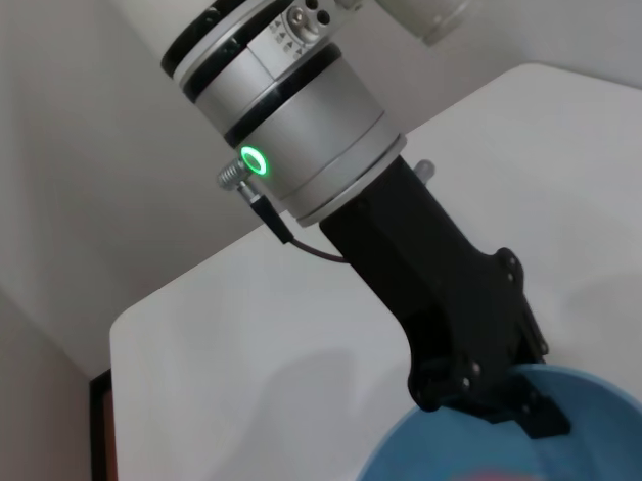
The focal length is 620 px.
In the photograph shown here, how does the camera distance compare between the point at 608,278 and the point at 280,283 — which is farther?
the point at 280,283

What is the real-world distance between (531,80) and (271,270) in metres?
0.36

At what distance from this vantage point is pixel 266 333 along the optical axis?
1.934ft

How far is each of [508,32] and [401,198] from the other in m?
0.53

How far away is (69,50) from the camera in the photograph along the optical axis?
1031mm

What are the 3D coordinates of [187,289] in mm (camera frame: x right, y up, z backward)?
(-154, -57, -719)

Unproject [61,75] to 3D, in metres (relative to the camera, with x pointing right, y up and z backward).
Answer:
(-0.436, 0.279, -1.059)

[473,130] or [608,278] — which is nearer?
[608,278]

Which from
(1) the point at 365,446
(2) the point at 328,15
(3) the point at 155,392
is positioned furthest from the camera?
(3) the point at 155,392

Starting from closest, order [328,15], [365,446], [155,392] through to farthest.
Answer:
[328,15]
[365,446]
[155,392]

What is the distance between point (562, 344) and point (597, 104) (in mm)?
306

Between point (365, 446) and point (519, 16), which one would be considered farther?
point (519, 16)

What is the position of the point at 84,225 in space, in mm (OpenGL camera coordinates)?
(-474, 31, -1257)

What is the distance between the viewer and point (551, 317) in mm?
437

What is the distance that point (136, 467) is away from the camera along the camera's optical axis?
528 millimetres

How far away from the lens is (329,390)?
1.623ft

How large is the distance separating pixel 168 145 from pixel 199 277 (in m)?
0.48

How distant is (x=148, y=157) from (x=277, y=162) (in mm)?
945

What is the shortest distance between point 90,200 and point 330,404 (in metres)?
0.89

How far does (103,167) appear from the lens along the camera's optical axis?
1.17m

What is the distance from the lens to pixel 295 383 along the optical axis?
519mm

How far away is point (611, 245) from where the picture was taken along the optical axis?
46.6 cm

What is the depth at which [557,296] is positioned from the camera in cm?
44.9
